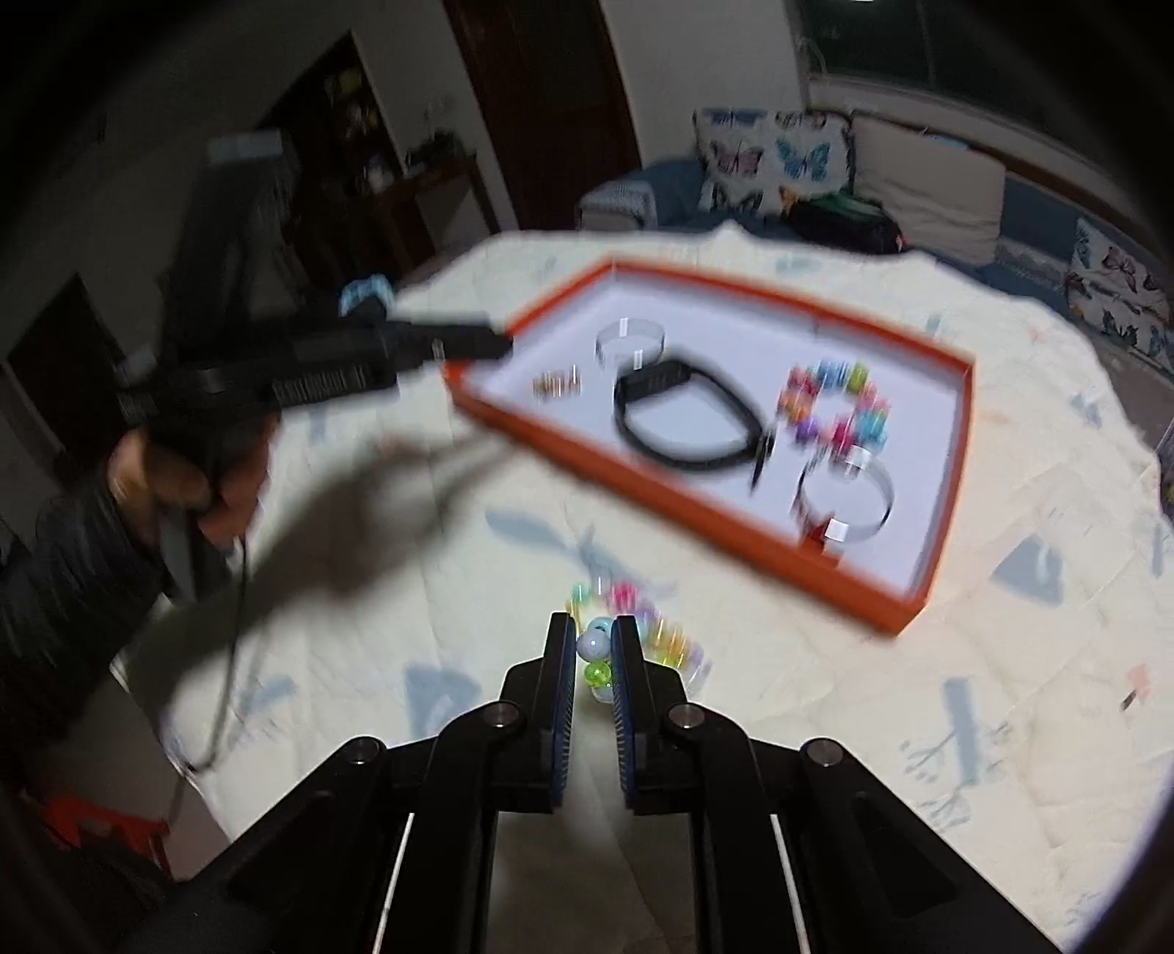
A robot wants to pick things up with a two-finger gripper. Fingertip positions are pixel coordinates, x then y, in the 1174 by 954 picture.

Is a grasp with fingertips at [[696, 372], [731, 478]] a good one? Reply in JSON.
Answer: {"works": true}

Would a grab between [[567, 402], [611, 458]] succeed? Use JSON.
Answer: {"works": false, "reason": "misses"}

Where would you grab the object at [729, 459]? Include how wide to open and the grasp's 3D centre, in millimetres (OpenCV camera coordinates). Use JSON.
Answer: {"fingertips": [[729, 445], [784, 461]], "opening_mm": 30, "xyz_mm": [85, -28, 217]}

